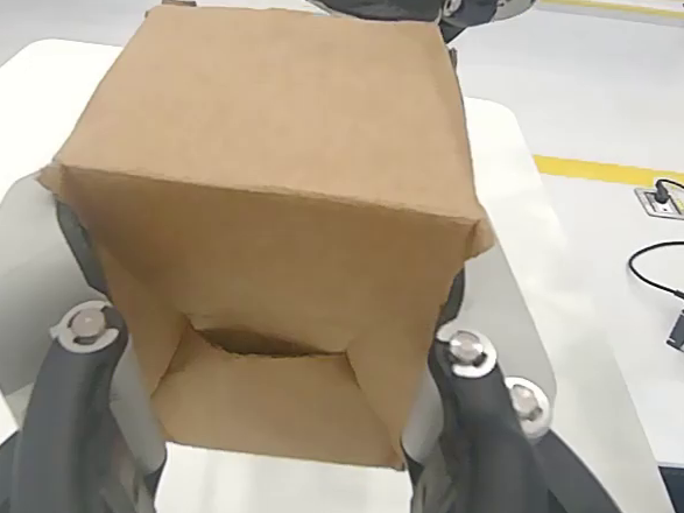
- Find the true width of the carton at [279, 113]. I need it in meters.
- Edge to edge, the carton at [279, 113] spans 0.078 metres.
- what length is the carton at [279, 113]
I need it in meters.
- The real-world length of the carton at [279, 113] comes to approximately 0.111 metres.
